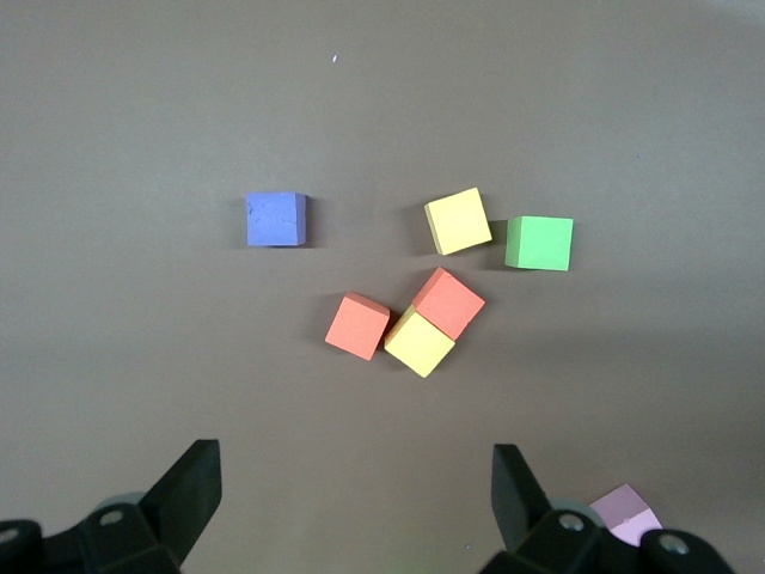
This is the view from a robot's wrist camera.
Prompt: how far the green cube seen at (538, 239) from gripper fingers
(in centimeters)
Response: 44.1 centimeters

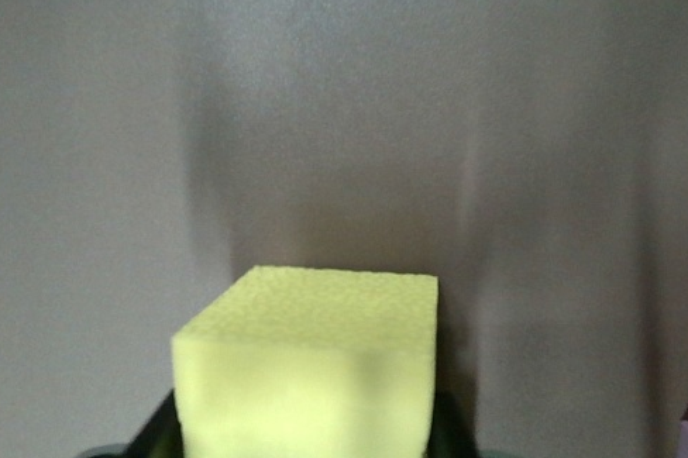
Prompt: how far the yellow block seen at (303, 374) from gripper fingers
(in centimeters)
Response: 5.1 centimeters

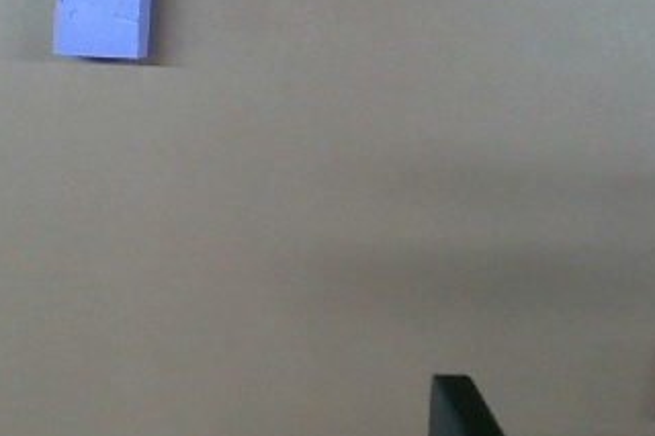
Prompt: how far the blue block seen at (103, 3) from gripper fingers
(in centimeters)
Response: 41.3 centimeters

